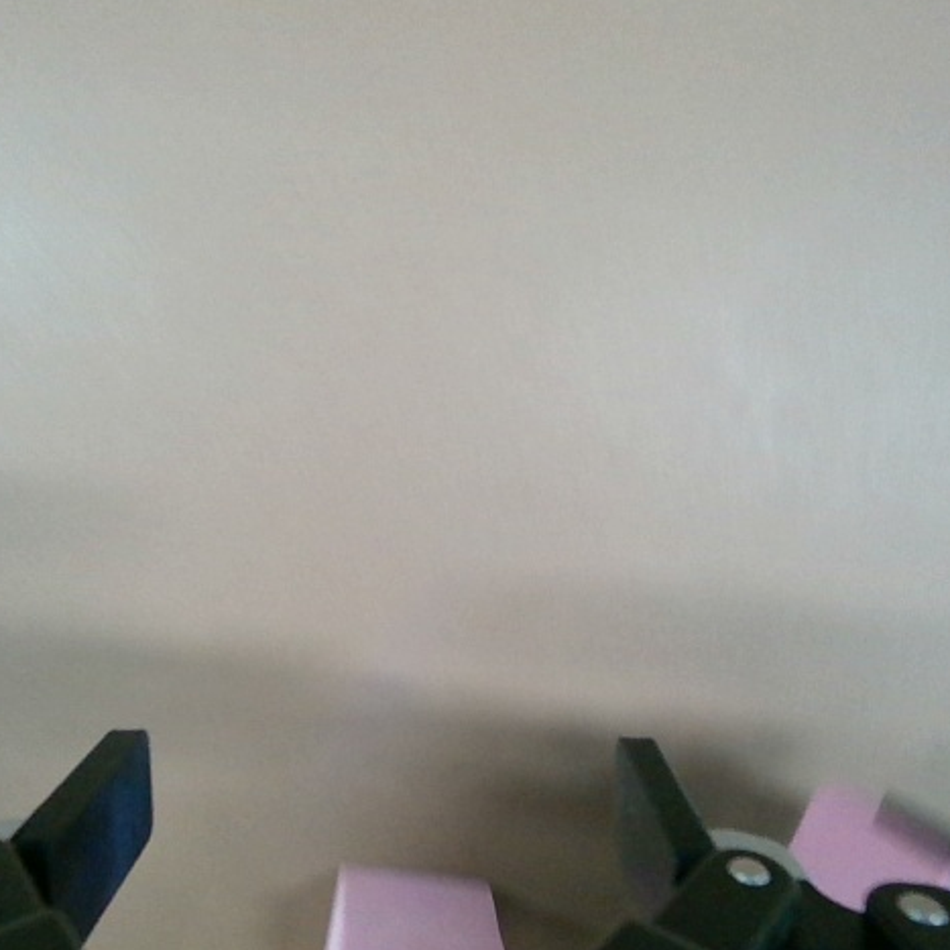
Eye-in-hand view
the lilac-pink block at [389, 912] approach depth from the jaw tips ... 11.3 cm
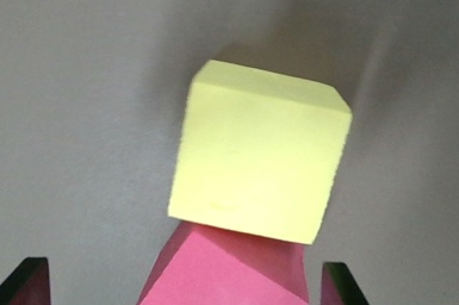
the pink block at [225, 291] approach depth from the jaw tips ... 3.4 cm
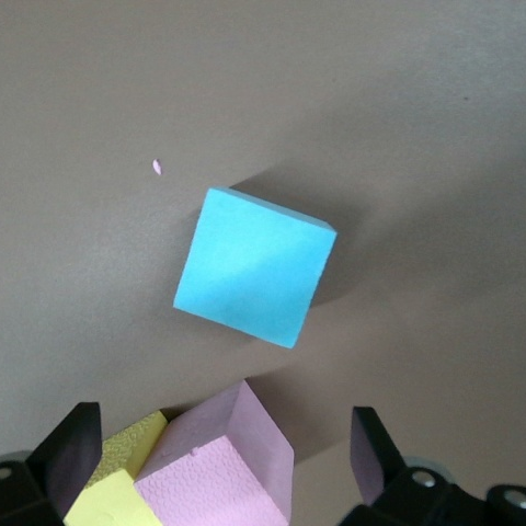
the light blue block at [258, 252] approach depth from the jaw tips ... 3.5 cm
